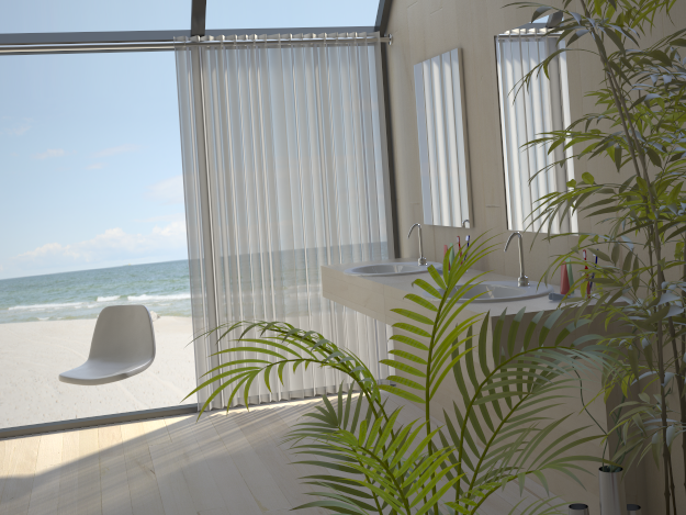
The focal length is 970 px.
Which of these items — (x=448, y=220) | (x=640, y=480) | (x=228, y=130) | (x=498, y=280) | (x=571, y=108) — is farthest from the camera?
(x=228, y=130)

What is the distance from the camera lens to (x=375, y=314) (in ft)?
14.8

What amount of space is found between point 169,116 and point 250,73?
1027 centimetres

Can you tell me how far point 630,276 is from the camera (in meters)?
3.34

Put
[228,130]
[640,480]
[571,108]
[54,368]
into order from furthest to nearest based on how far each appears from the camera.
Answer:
[54,368] > [228,130] > [571,108] > [640,480]

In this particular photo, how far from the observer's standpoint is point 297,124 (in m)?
5.57

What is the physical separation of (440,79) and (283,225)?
1311mm

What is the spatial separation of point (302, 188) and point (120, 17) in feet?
35.1

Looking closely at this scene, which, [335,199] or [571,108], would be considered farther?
[335,199]

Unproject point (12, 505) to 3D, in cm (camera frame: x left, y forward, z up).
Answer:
(136, 418, -102)

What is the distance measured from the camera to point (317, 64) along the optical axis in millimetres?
5571

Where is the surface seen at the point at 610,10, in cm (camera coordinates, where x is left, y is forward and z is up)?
(-64, 225, 59)

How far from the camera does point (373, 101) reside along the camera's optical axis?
5.66 m

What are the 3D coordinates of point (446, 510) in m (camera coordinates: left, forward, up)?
(-0.39, 3.71, -0.94)

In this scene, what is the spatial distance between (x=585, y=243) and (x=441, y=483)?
45.7 inches

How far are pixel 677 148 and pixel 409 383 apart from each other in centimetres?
77

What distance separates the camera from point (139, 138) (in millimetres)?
15393

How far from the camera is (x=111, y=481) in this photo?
4415 millimetres

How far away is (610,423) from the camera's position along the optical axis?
131 inches

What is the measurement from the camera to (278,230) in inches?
217

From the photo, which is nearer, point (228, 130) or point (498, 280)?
point (498, 280)

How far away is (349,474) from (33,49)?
2.76 metres

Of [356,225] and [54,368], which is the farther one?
[54,368]
